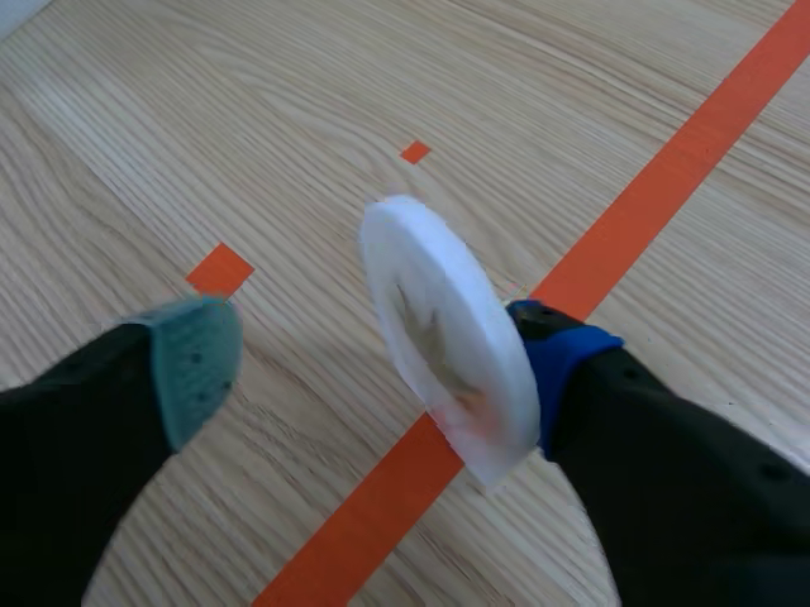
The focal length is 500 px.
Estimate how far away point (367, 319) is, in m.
0.175
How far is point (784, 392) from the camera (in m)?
0.154
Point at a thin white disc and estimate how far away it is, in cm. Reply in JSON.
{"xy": [453, 342], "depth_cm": 9.8}
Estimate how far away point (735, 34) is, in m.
0.218
